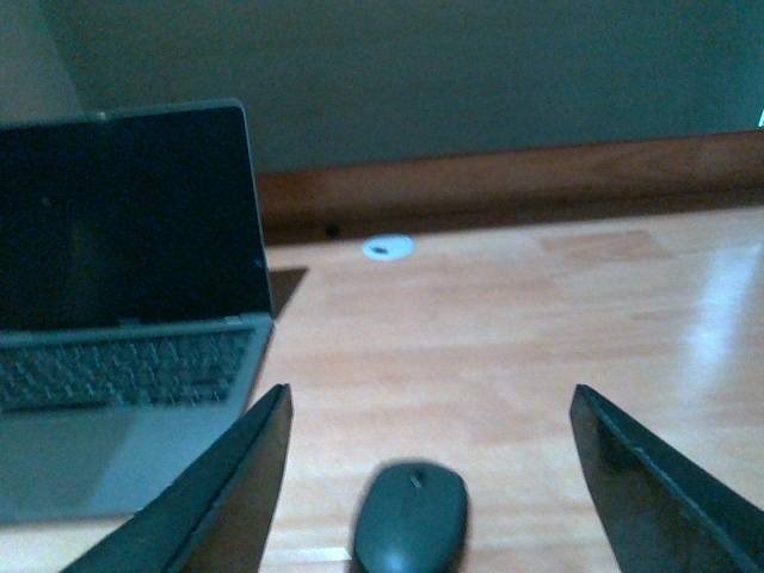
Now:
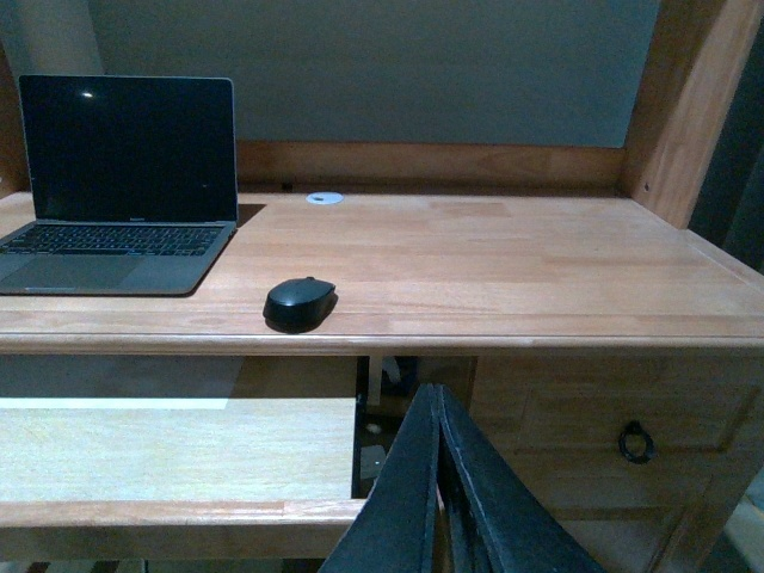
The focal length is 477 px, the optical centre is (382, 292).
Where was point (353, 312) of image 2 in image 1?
[510, 542]
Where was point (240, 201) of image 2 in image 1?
[271, 269]
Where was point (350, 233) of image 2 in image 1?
[444, 319]
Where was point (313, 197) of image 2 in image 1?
[372, 247]
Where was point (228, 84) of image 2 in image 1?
[237, 110]
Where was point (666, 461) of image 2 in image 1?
out of view
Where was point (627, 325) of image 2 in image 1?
out of view
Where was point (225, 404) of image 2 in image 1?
out of view
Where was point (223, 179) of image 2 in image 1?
[246, 253]
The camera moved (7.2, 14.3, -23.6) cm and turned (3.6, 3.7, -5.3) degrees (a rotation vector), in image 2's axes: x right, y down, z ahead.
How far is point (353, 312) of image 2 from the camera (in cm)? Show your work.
Match in image 1: (510, 542)
Lens distortion: small
Without the rotation = (510, 542) rotated by (-3.6, -3.7, 5.3) degrees = (456, 587)
Shift in y = 587 - 312 = 275 px
Pixels from centre = 587 - 292 = 295 px
Depth = (focal length · move down - pixels from centre · move ahead) / shift = (477 · 14.3 - 295 · (-23.6)) / 275 = (6821.1 - (-6962)) / 275 = 13783.1 / 275 = 50.1 cm
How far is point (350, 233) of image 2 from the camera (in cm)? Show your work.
Match in image 1: (444, 319)
Lens distortion: small
Without the rotation = (444, 319) rotated by (-3.6, -3.7, 5.3) degrees = (409, 353)
Shift in y = 353 - 233 = 120 px
Pixels from centre = 353 - 292 = 61 px
Depth = (focal length · move down - pixels from centre · move ahead) / shift = (477 · 14.3 - 61 · (-23.6)) / 120 = (6821.1 - (-1439.6)) / 120 = 8260.7 / 120 = 68.8 cm
